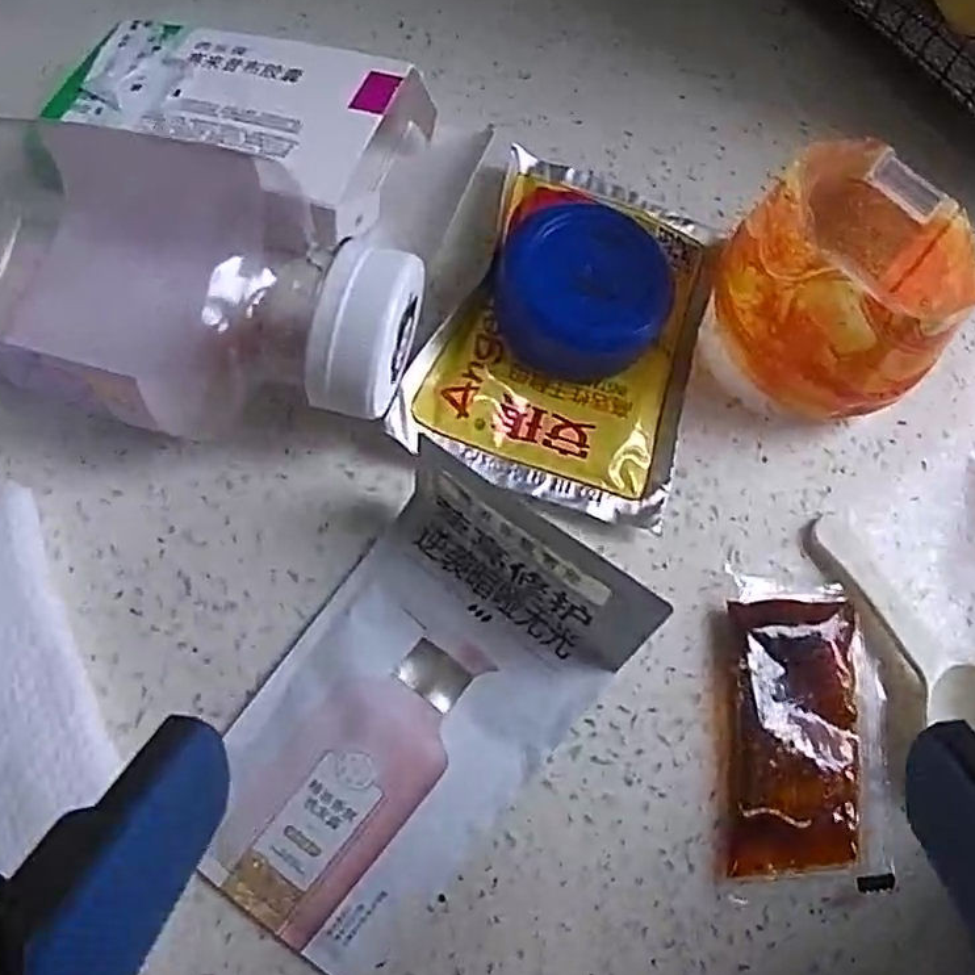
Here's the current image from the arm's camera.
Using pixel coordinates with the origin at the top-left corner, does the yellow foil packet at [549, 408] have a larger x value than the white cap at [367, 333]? yes
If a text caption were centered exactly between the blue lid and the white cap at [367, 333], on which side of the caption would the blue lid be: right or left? right
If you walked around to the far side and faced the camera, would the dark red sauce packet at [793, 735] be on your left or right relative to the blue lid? left
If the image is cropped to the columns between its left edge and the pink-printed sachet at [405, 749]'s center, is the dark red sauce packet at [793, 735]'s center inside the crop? no
